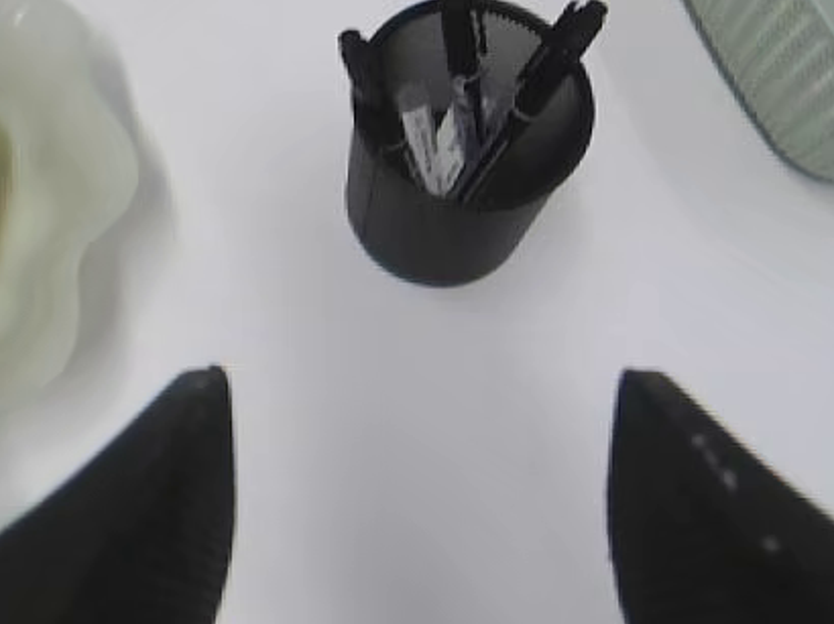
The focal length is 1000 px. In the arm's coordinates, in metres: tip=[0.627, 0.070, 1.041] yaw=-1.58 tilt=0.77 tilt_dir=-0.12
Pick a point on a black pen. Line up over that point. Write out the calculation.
Black pen: at (554, 57)
Where the gripper would land: (326, 551)
Error right in the picture ~ 0.066 m
Error up in the picture ~ 0.151 m
Picture right, in the arm's axes = (cos(yaw), sin(yaw)) = (cos(-1.58), sin(-1.58)) = (-0.009, -1.000)
Picture up, in the arm's axes = (-sin(yaw), cos(yaw)) = (1.000, -0.009)
Move = error right * picture right + error up * picture up = 0.066 * (-0.009, -1.000) + 0.151 * (1.000, -0.009) = (0.150, -0.067) m
Target = tip + move = (0.627, 0.070) + (0.150, -0.067) = (0.777, 0.003) m
Length of the move = sqrt(0.150**2 + (-0.067)**2) = 0.164 m
Lined up already (within 0.02 m)? 0.164 >= 0.02, so no
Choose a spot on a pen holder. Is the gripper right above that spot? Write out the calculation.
Pen holder: at (436, 240)
Where the gripper would land: (326, 551)
Error right in the picture ~ 0.033 m
Error up in the picture ~ 0.100 m
Picture right, in the arm's axes = (cos(yaw), sin(yaw)) = (cos(-1.58), sin(-1.58)) = (-0.009, -1.000)
Picture up, in the arm's axes = (-sin(yaw), cos(yaw)) = (1.000, -0.009)
Move = error right * picture right + error up * picture up = 0.033 * (-0.009, -1.000) + 0.100 * (1.000, -0.009) = (0.100, -0.034) m
Target = tip + move = (0.627, 0.070) + (0.100, -0.034) = (0.727, 0.036) m
Length of the move = sqrt(0.100**2 + (-0.034)**2) = 0.106 m
Lined up (within 0.02 m)? 0.106 >= 0.02, so no
